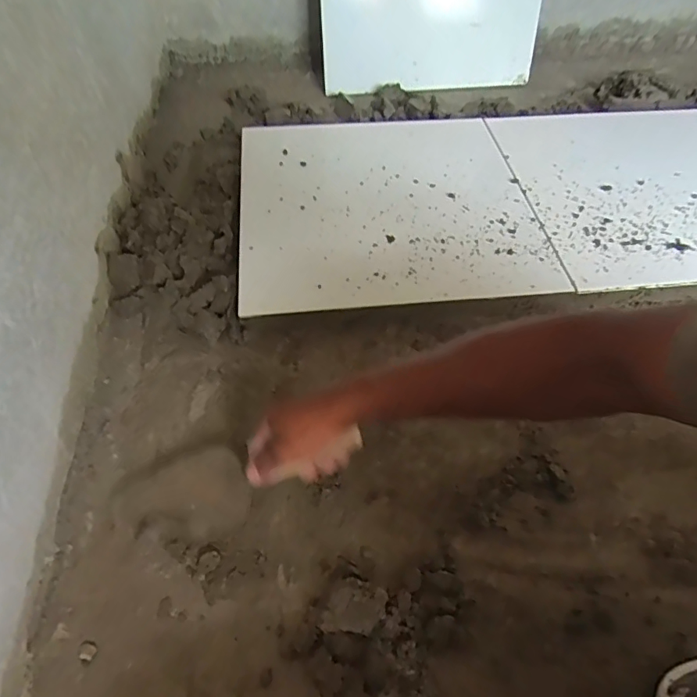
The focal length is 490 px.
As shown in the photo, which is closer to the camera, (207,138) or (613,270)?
(613,270)

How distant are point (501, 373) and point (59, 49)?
0.673 m

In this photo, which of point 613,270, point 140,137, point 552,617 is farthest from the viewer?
point 140,137

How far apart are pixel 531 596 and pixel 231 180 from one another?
2.615 ft

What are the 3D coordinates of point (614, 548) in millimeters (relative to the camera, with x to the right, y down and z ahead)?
(293, 220, 535)

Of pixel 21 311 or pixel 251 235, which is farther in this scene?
pixel 251 235

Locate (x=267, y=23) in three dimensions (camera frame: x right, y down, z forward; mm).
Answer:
(-186, -747, 1119)

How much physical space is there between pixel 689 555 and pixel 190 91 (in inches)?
48.71

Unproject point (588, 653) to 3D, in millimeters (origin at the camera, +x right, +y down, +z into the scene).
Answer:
(234, 297, 474)

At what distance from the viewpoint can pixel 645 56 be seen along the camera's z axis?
4.022ft

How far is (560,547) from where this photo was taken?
54.3cm

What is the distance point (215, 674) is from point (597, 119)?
1.115 m

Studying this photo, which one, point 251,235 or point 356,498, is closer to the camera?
point 356,498

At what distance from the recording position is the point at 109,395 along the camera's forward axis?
64.8 cm

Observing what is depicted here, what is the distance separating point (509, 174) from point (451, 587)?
2.296 feet

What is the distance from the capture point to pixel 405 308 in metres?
0.703

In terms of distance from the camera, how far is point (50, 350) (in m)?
0.546

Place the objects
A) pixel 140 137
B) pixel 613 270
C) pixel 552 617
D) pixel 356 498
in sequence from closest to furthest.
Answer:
pixel 552 617, pixel 356 498, pixel 613 270, pixel 140 137

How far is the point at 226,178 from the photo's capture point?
0.901m

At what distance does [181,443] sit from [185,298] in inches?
8.58

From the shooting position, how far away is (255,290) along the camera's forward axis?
0.695m

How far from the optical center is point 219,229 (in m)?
0.808

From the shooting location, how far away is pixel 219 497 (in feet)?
1.817
